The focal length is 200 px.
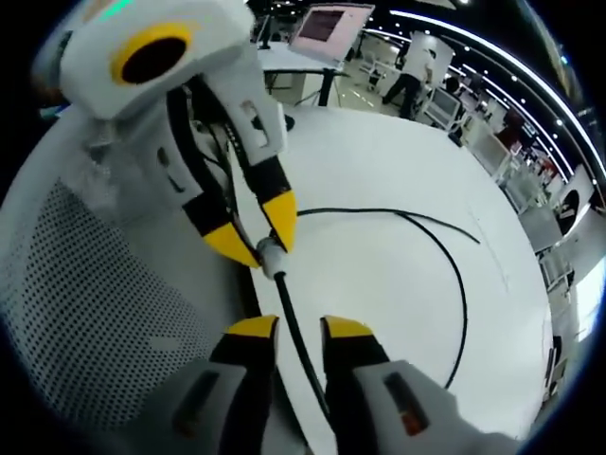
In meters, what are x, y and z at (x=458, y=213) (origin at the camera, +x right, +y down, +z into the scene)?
(0.394, -0.041, 0.390)

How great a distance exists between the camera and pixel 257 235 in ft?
0.874

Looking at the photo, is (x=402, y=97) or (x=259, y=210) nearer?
(x=259, y=210)

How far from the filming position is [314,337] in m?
0.206

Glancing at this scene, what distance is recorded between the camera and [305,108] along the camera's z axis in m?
0.522

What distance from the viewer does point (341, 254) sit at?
0.893ft

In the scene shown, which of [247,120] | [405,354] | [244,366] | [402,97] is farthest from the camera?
[402,97]

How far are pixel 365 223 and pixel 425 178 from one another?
277 mm

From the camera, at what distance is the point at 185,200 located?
9.2 cm

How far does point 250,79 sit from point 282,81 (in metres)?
2.977

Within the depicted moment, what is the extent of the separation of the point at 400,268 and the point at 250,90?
0.957ft

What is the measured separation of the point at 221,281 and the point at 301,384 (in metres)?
0.155

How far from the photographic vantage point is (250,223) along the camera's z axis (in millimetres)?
276

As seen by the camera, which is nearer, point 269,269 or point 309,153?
point 269,269

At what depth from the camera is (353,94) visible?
3.145m

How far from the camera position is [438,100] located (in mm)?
1852

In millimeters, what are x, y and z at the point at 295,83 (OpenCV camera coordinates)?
(-78, -1744, 1927)
